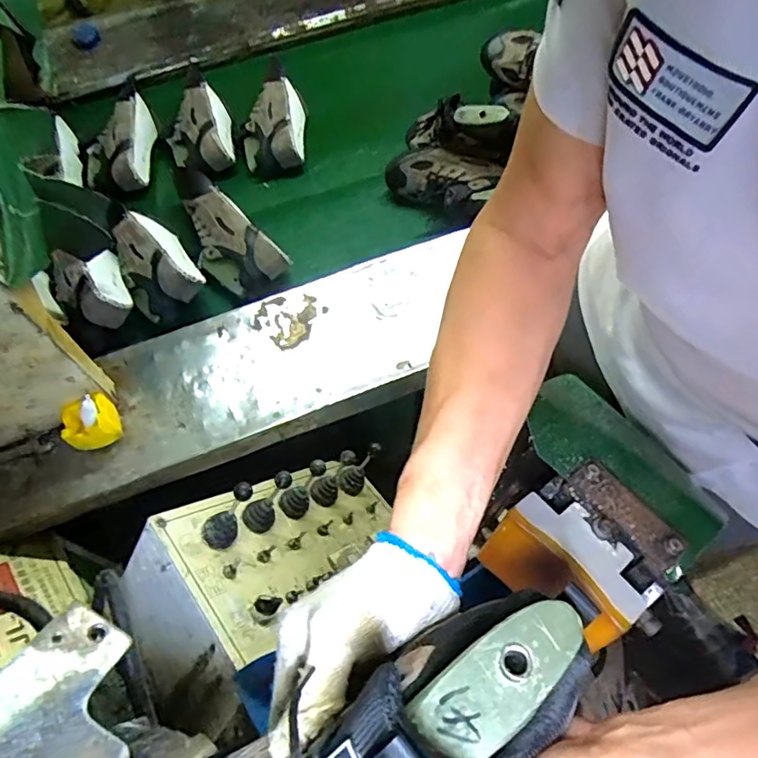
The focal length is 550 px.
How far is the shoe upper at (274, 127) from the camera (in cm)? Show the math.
Edges: (274, 58), (267, 180)
Physical size ≈ 25.3 cm
Apparent size = sqrt((274 - 267)^2 + (180 - 58)^2) = 122 px
Depth = focal length * physical size / apparent size = 550 * 25.3 / 122 = 114.1 cm
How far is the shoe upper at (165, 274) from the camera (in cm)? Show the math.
Edges: (126, 211), (188, 303)
Physical size ≈ 19.3 cm
Apparent size = sqrt((188 - 126)^2 + (303 - 211)^2) = 111 px
Depth = focal length * physical size / apparent size = 550 * 19.3 / 111 = 95.6 cm
